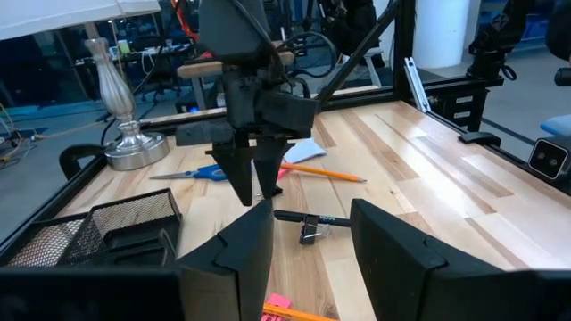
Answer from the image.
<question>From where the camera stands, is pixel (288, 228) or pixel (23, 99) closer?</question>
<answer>Pixel (288, 228).</answer>
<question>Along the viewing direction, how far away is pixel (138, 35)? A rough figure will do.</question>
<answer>346 centimetres.</answer>
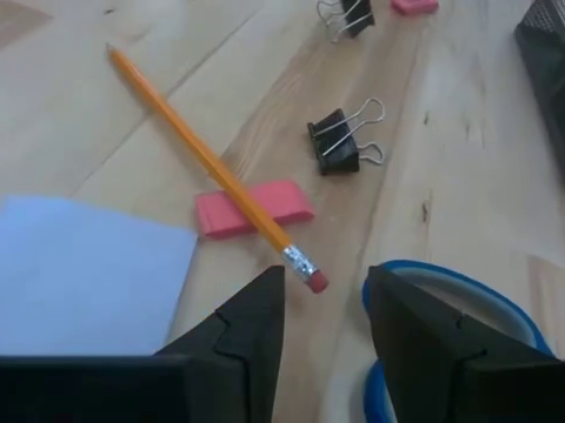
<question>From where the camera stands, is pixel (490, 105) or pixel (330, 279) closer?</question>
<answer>Pixel (330, 279).</answer>
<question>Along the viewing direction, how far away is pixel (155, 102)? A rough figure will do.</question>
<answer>19 centimetres.</answer>
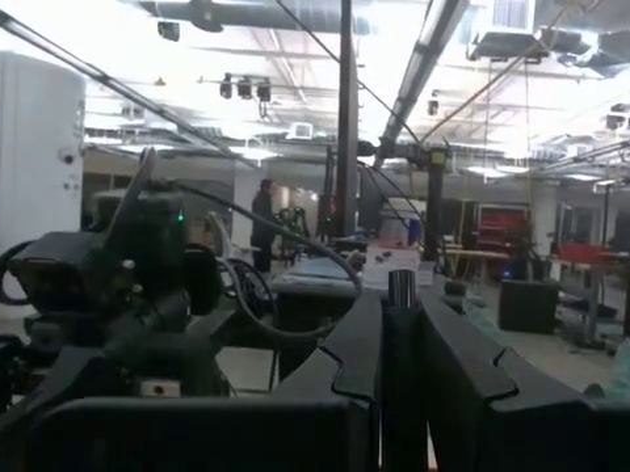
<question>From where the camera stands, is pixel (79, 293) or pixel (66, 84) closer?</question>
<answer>Pixel (79, 293).</answer>
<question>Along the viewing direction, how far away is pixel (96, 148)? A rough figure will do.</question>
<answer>483 centimetres.</answer>
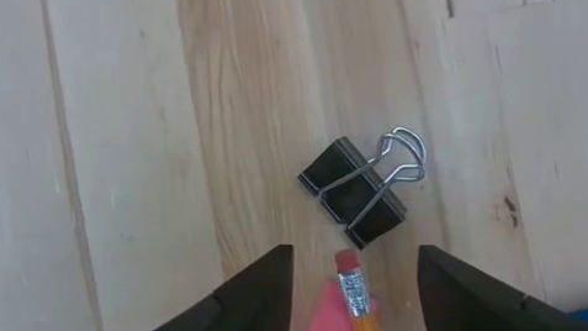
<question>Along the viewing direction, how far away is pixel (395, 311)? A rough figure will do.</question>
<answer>13 centimetres.</answer>
